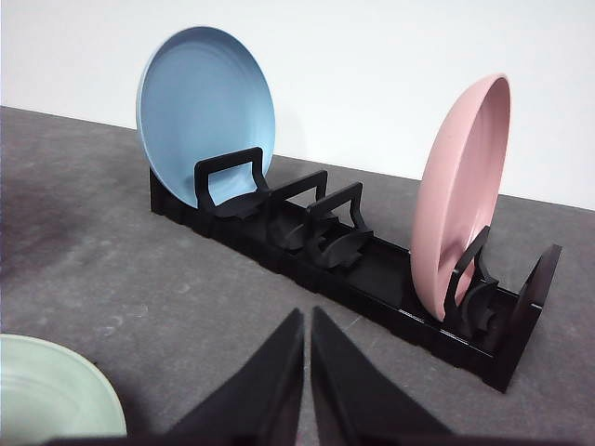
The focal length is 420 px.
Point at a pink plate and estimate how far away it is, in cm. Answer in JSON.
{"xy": [456, 166], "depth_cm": 26.1}
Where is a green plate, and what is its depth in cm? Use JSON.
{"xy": [57, 395], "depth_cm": 24.8}
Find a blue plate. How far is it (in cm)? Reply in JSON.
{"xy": [203, 101], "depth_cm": 48.8}
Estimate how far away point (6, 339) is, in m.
0.260
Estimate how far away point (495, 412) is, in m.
0.295
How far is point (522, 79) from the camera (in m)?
0.630
